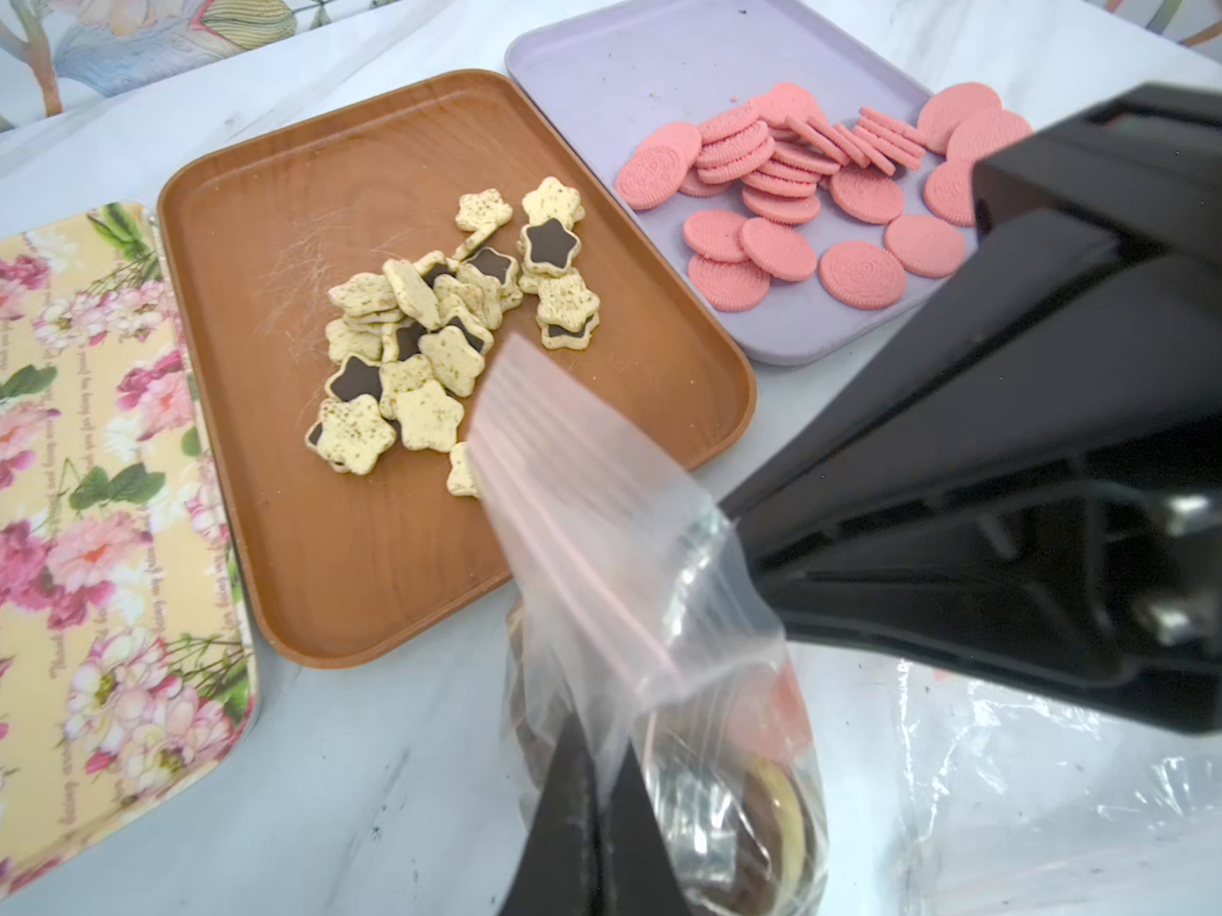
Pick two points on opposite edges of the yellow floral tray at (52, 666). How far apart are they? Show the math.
Real size ≈ 28.9 cm
Opposite edges: (50, 226), (50, 868)
Apparent size = 868 - 226 = 642 px
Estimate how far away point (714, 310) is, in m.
0.27
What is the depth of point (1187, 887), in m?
0.17
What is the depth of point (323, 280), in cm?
28.2
